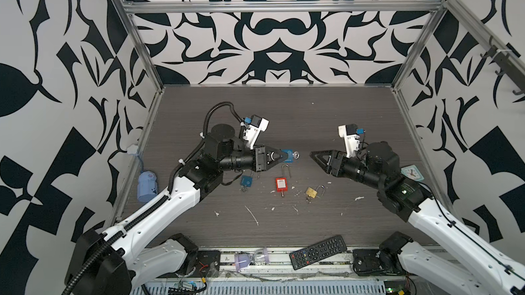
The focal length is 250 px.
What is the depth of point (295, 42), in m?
1.104
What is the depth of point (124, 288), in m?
0.433
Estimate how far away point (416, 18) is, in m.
1.027
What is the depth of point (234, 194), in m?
0.894
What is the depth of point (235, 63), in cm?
117.6
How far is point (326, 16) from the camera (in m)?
1.015
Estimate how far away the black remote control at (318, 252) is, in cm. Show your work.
Actual size ≈ 18.2 cm
Edge pixels: (290, 262), (345, 241)
Size in the image = √((345 − 290)² + (262 − 241)²) = 59 px
Distance from the camera = focal length × actual size / size in the image = 250 × 18.2 / 59 = 77.1 cm
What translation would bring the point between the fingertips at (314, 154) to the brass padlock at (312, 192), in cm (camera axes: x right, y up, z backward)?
2.3, -16.5, -15.9
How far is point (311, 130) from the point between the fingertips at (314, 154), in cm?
9.9
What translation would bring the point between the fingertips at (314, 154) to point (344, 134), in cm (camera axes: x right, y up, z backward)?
7.1, 6.2, 5.3
